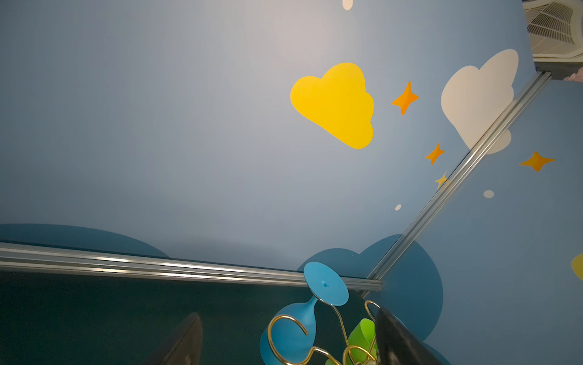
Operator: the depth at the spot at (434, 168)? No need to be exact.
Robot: About 69 centimetres.
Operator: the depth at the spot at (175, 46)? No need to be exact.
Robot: About 31 centimetres.
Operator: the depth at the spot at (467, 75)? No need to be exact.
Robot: About 53 centimetres.
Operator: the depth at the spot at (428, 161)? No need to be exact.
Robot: About 66 centimetres.
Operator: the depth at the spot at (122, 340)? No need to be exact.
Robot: About 38 centimetres.
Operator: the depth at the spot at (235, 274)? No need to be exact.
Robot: About 54 centimetres.
